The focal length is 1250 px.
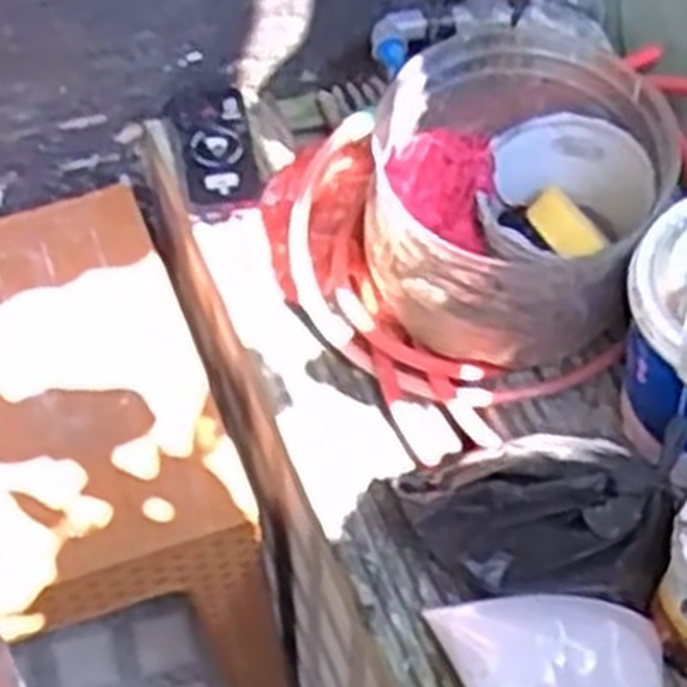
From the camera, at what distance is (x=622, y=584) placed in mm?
978

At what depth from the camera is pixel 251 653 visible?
1.429 meters

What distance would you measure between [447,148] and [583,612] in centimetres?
40.2

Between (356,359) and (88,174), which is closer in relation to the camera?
(356,359)

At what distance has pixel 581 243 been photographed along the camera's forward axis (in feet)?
3.365

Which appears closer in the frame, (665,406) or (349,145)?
(665,406)

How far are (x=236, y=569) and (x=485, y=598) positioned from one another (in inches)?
12.35

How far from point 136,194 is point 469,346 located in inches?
20.25

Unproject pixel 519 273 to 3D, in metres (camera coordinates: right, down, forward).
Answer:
(0.136, -0.054, 0.987)

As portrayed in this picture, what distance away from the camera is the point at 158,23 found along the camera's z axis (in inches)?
48.34

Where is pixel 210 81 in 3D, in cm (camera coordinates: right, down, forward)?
(-13.9, -27.4, 130.1)

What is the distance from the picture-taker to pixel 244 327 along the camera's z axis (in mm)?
1178

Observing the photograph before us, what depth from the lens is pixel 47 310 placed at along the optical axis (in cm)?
128.3

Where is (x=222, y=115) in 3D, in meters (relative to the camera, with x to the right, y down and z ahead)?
(-0.126, -0.236, 1.292)

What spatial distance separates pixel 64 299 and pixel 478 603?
0.558 metres

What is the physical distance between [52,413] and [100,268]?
0.573 ft

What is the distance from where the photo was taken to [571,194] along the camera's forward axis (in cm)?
114.6

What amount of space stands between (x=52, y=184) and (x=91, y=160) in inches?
2.04

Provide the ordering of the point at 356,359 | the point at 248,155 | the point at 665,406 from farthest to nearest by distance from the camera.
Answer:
the point at 248,155 > the point at 356,359 > the point at 665,406

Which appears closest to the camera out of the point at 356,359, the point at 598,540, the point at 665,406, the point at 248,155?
the point at 598,540

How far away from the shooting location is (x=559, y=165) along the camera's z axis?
3.735 feet

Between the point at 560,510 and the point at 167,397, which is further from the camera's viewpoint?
the point at 167,397

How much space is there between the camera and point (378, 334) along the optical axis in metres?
1.151
